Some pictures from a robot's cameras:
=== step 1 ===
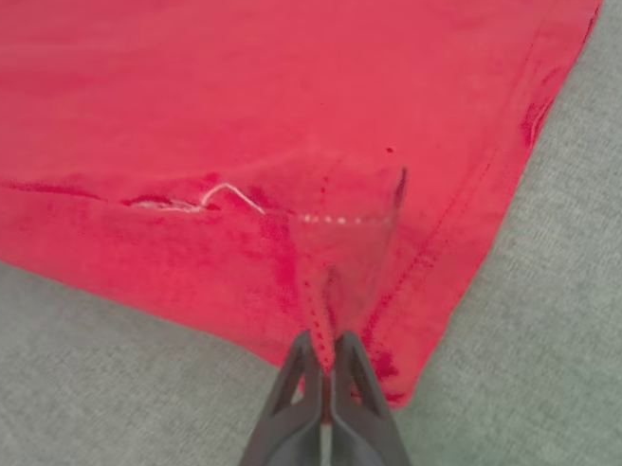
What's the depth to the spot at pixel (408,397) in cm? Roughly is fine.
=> The spot at pixel (408,397) sits about 12 centimetres away.
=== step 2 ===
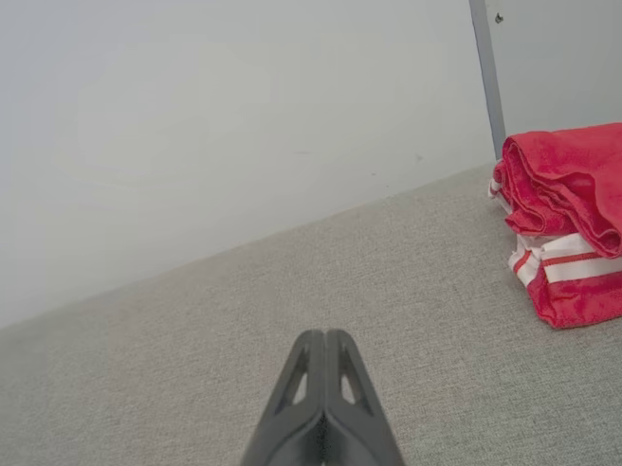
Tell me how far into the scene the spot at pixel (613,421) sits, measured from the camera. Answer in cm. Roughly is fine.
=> 18 centimetres or so.
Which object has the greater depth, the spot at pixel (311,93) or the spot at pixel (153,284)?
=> The spot at pixel (311,93) is more distant.
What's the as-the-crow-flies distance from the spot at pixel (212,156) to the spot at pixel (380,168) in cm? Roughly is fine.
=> It's about 23 centimetres.
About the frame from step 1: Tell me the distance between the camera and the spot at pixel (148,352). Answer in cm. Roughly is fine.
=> Close to 14 centimetres.
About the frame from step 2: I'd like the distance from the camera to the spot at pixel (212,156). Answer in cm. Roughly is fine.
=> 67 centimetres or so.
